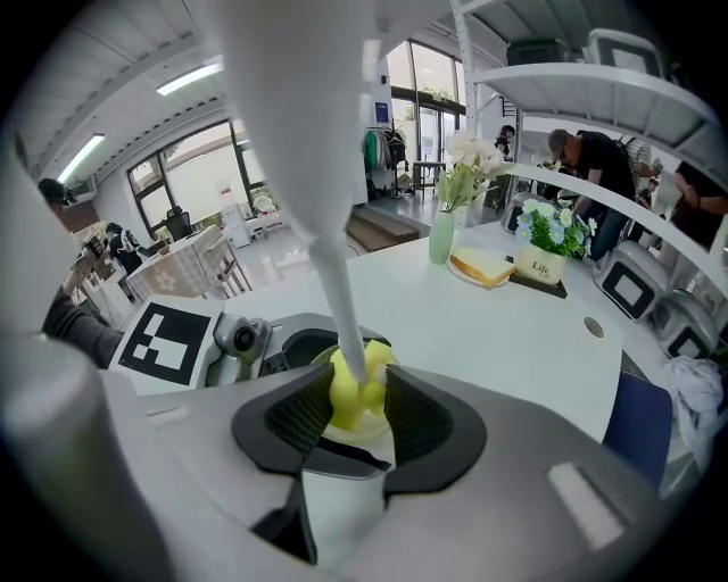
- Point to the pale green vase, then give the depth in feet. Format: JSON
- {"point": [440, 242], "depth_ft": 1.2}
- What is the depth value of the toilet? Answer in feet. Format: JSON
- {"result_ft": null}
